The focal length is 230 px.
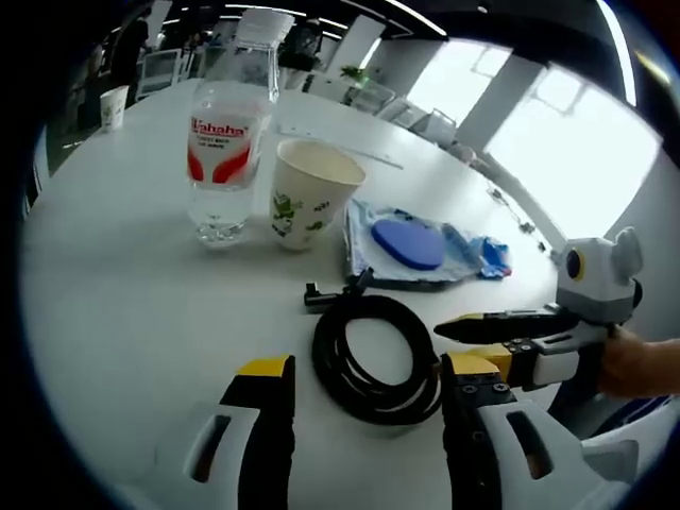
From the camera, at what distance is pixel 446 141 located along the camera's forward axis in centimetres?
205.4

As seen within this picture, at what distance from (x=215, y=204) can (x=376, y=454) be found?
20.2cm

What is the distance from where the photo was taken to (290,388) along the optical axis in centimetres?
8.7

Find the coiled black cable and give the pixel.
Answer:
(375, 358)

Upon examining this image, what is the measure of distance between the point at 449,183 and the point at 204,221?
2.165ft

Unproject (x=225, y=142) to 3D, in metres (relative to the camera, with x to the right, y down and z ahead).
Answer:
(-0.077, -0.067, 0.096)

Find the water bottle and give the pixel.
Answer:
(225, 143)

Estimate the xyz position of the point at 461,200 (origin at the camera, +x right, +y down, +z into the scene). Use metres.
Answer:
(0.272, -0.169, 0.561)

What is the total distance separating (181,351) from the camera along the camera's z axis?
0.099m

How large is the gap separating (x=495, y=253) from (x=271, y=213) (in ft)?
1.272

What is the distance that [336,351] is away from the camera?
0.145 metres

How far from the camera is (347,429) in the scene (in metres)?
0.117

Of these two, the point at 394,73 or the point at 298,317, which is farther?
the point at 394,73

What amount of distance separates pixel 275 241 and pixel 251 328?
85 millimetres

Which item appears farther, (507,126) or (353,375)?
(507,126)

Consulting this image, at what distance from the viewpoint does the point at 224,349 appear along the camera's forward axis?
116 millimetres

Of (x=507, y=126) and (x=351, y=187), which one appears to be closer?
(x=351, y=187)

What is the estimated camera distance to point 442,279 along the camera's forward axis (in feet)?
0.801

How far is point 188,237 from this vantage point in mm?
149
